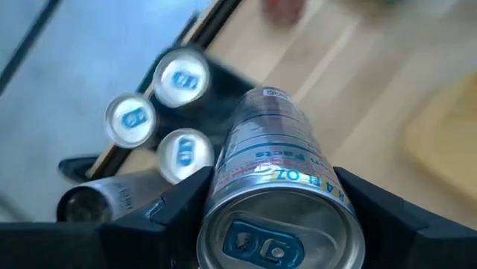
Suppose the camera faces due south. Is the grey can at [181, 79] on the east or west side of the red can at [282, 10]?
East
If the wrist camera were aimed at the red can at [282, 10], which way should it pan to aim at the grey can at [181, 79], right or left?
Left
